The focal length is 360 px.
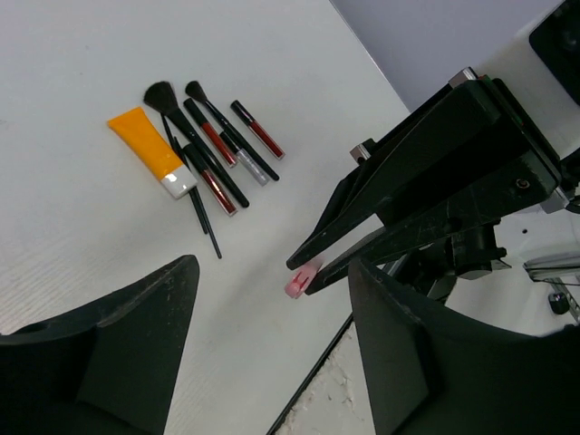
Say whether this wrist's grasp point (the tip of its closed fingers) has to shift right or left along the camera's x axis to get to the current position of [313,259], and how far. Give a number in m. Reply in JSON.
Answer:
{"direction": "right", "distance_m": 0.020}

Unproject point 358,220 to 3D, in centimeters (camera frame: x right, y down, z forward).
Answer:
(3.6, -0.1, 17.7)

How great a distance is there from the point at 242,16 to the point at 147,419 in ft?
1.961

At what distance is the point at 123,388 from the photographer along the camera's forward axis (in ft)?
0.273

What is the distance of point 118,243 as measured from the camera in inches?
14.65

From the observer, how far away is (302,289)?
174 millimetres

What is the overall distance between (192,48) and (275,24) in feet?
0.579

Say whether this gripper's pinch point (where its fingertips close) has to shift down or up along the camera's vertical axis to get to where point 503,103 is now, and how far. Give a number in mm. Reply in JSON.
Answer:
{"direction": "up", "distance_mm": 69}

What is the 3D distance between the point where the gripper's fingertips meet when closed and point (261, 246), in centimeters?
31.1

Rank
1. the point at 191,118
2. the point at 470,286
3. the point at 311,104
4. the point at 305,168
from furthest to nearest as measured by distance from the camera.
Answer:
1. the point at 470,286
2. the point at 311,104
3. the point at 305,168
4. the point at 191,118

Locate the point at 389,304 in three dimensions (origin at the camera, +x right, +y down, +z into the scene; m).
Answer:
(0.027, 0.021, 0.091)

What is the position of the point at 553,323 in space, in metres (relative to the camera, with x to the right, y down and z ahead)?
(0.591, 0.223, 0.775)

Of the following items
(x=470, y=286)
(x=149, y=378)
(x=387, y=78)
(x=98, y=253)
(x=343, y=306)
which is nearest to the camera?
(x=149, y=378)

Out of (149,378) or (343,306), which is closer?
(149,378)

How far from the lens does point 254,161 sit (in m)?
0.484

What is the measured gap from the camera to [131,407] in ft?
0.286

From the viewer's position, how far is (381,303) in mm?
98

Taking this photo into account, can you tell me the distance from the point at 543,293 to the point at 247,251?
727 millimetres

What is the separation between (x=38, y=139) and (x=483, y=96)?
0.401m

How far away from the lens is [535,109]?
6.12 inches

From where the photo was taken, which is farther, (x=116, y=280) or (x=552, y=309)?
(x=552, y=309)

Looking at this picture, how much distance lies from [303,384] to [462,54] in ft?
2.107

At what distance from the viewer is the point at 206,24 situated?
0.514m

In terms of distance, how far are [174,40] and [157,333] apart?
1.583 feet

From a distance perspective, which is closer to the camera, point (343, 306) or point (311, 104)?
point (343, 306)

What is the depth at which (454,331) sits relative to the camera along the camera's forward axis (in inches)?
2.78

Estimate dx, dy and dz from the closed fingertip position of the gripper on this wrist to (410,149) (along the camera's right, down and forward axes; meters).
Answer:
(0.064, -0.051, 0.017)
